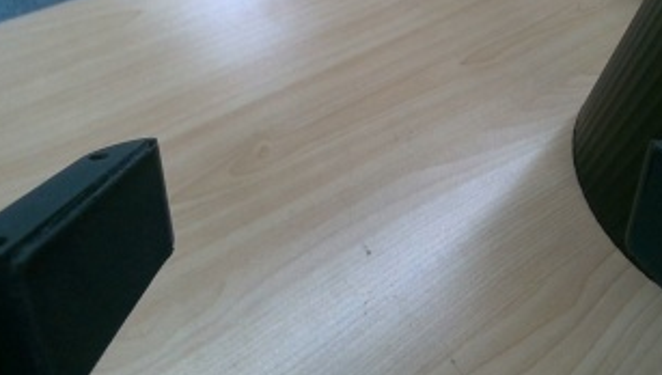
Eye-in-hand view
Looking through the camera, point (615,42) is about 13.5 inches away.
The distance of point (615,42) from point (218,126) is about 12.0 inches.
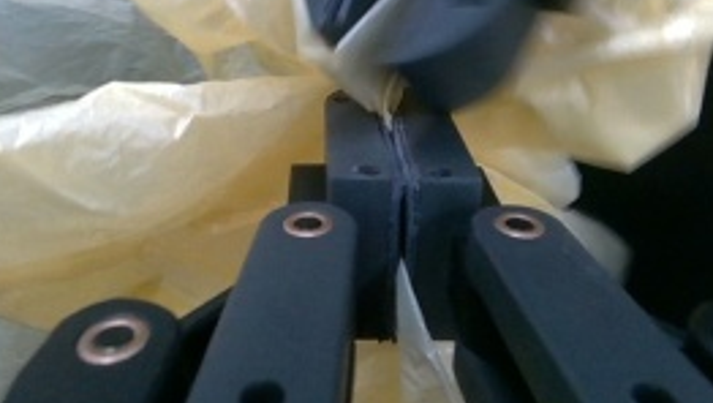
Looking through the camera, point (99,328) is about 2.6 inches away.
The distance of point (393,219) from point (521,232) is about 0.8 inches.
